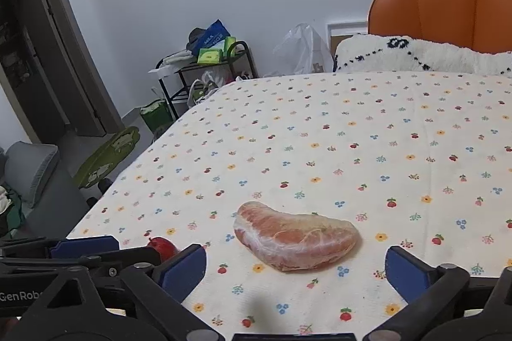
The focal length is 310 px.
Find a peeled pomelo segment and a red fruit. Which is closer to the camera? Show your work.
Peeled pomelo segment: at (296, 240), depth: about 18.0 cm
Red fruit: at (164, 247), depth: about 20.4 cm
Depths: 18.0 < 20.4
Closer to the camera: peeled pomelo segment
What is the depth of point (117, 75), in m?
2.271
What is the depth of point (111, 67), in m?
2.205
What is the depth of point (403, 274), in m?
0.113
